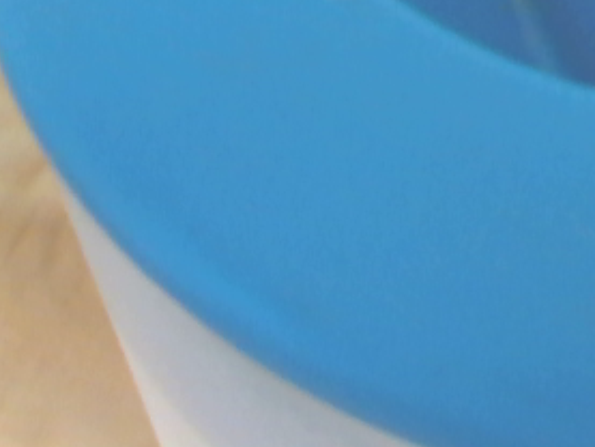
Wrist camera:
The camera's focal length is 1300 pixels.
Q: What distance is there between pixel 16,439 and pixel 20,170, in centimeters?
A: 8
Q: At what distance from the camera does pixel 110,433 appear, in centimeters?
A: 33
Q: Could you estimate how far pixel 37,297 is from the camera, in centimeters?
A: 35
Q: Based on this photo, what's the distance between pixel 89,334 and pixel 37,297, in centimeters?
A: 2
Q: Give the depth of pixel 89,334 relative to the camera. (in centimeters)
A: 34
